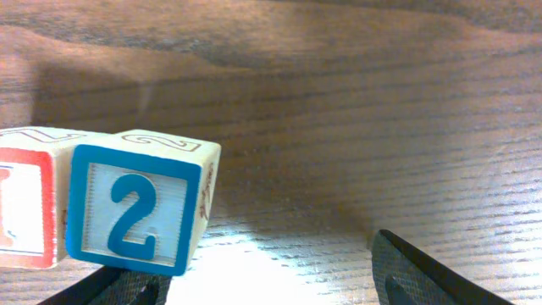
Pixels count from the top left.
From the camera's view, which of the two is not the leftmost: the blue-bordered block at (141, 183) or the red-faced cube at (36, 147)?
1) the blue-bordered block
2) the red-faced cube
1

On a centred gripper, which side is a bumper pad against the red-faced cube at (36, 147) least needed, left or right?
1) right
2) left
1

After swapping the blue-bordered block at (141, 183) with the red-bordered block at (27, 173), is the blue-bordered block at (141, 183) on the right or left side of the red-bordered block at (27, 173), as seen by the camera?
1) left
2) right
1

